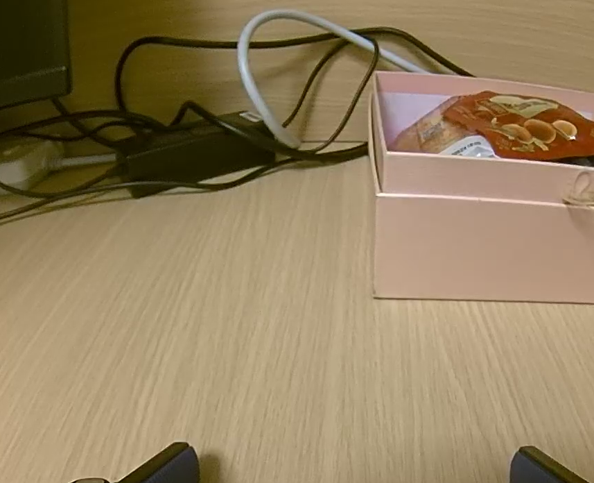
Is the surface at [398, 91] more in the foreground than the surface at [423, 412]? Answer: no
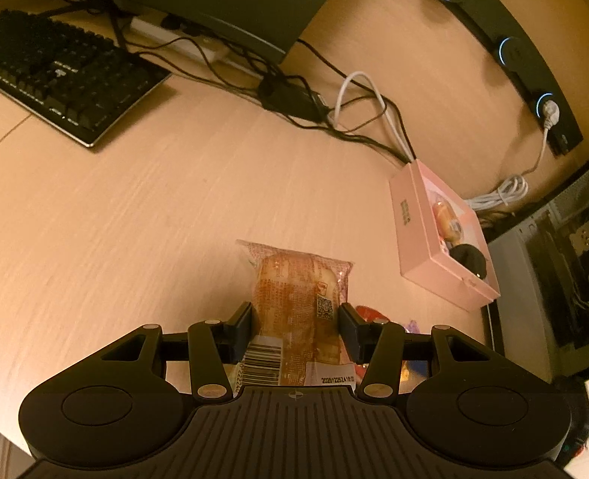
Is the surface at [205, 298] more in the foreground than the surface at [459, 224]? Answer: yes
